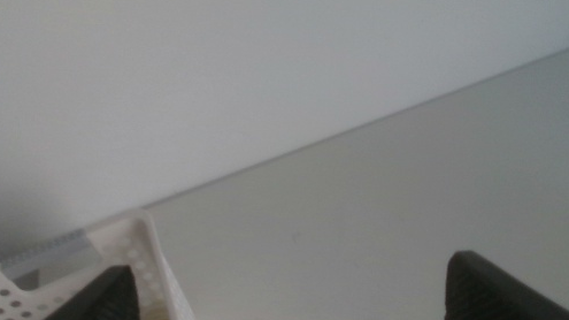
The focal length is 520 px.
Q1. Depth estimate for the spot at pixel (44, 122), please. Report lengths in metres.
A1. 0.506

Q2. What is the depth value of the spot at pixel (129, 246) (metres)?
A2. 0.443

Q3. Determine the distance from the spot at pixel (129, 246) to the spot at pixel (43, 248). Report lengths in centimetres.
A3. 6.7

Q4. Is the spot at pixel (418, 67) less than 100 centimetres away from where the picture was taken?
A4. Yes

